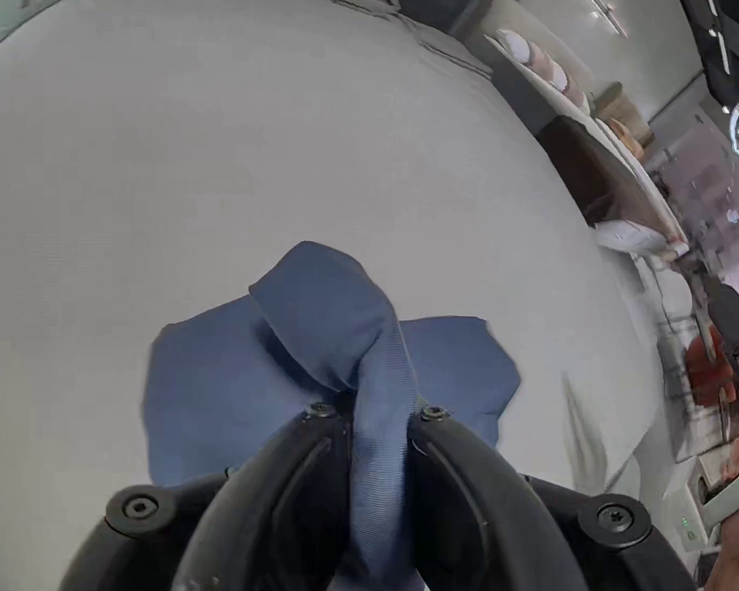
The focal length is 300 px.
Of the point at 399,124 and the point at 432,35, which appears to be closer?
the point at 399,124

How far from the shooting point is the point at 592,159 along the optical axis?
3.978 ft

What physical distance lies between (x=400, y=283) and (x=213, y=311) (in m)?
0.165

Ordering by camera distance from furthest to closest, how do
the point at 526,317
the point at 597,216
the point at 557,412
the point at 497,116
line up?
the point at 597,216 → the point at 497,116 → the point at 526,317 → the point at 557,412

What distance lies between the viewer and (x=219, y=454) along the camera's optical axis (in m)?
0.148

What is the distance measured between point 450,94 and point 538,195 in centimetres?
30.5

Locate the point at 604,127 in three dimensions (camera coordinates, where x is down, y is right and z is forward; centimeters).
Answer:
(-213.9, 307.0, 274.0)

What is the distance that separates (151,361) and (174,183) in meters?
0.158

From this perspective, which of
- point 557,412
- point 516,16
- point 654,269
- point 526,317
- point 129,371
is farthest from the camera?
point 654,269

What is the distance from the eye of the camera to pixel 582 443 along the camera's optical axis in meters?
0.290

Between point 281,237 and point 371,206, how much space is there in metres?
0.107

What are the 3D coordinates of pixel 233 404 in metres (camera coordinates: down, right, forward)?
(0.066, -0.081, 0.164)

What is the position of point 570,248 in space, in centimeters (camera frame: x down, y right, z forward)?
(-8.3, 37.7, 48.7)

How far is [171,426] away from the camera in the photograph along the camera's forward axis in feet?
0.486

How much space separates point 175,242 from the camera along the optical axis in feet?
0.682

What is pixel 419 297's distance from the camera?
0.284 meters

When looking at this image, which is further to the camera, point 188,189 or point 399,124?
point 399,124

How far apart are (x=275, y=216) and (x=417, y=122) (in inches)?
12.64

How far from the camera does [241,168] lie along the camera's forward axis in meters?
0.262

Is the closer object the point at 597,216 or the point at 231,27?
the point at 231,27

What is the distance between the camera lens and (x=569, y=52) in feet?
6.491

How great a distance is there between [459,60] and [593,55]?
3.303 metres

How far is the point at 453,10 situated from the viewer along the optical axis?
1811mm
